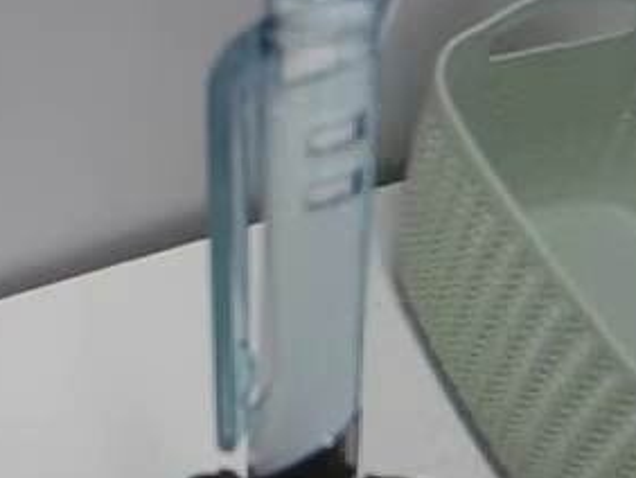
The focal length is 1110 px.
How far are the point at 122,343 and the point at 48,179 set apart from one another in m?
0.06

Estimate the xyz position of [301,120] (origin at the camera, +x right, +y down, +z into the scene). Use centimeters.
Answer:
(-0.2, -1.1, 10.0)

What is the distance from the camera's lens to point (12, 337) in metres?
0.34

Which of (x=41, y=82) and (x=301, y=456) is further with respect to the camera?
(x=41, y=82)

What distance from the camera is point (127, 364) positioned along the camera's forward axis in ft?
1.11

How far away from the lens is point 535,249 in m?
0.28

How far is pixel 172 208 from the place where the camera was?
0.37m

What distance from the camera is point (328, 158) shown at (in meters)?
0.10

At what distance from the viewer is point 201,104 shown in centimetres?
33.5

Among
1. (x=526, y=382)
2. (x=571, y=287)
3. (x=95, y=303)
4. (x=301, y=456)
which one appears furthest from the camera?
(x=95, y=303)

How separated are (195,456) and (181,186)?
0.09 meters

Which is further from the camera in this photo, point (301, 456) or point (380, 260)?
point (380, 260)

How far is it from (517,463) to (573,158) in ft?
0.44

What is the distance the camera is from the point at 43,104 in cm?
29.9

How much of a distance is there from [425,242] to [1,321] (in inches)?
5.25

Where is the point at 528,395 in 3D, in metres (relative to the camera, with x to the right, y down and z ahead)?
(0.058, 0.044, 0.310)

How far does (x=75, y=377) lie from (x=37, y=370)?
0.01m

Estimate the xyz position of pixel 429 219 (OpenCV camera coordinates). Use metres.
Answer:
(0.034, -0.006, 0.337)

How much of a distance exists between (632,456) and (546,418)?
0.107ft

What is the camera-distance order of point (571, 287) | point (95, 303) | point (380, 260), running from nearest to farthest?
point (571, 287) < point (95, 303) < point (380, 260)

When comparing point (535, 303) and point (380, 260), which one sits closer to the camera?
point (535, 303)

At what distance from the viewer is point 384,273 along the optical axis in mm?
389

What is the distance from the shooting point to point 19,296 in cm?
34.6
